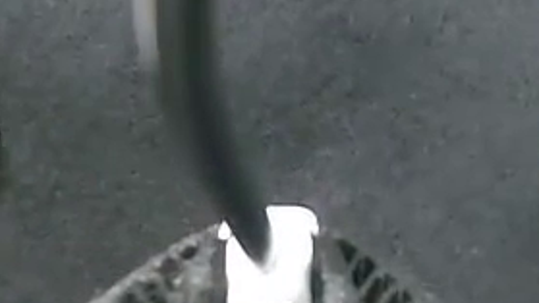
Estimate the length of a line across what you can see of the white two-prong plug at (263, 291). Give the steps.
True size ~ 1.2 cm
Edges: (226, 291), (310, 291)
Apparent size = 310 - 226 = 84 px
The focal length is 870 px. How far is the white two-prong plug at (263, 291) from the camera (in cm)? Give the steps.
Depth = focal length * true size / apparent size = 870 * 1.2 / 84 = 12.4 cm
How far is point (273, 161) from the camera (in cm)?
23.4
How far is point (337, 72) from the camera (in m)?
0.24
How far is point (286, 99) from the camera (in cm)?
23.6
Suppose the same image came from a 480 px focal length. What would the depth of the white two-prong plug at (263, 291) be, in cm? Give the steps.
Depth = focal length * true size / apparent size = 480 * 1.2 / 84 = 6.9 cm
